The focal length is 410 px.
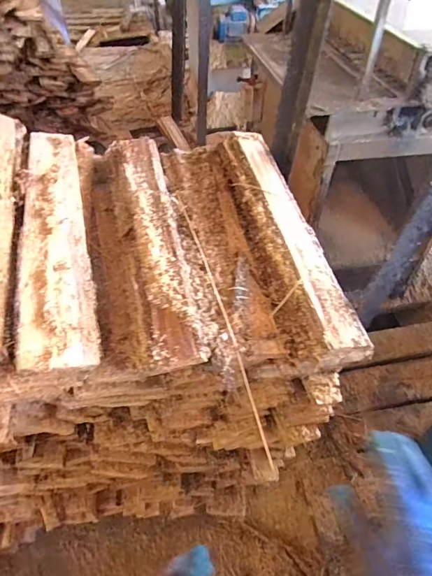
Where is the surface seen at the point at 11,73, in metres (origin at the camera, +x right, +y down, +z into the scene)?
(-0.819, -0.859, 1.644)

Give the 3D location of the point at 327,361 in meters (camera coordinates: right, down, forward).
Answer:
(0.147, 0.097, 0.539)

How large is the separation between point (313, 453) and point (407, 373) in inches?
19.44

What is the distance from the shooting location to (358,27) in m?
1.338

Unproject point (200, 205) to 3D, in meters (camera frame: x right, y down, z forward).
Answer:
(-0.027, -0.147, 0.729)

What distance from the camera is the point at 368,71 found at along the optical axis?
3.473ft

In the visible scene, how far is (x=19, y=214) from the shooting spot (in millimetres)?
644

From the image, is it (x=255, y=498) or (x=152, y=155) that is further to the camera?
(x=255, y=498)

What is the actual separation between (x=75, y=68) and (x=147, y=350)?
169.6cm

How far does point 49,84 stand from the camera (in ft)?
5.633

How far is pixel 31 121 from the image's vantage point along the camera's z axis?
1.783m

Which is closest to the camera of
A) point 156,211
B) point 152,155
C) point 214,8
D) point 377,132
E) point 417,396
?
point 156,211

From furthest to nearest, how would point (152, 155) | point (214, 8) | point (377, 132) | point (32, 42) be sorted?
point (214, 8) → point (32, 42) → point (377, 132) → point (152, 155)

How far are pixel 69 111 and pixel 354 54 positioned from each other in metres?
1.188

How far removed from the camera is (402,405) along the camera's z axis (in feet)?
4.694

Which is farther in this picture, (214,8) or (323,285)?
(214,8)

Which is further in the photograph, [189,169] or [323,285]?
[189,169]

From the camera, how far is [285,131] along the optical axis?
80.3cm

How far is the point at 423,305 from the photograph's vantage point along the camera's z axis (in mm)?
1747

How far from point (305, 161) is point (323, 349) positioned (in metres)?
0.881

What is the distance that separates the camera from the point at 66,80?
1.733 meters

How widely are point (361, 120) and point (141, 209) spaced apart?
2.511ft

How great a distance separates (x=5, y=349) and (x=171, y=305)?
20.8cm
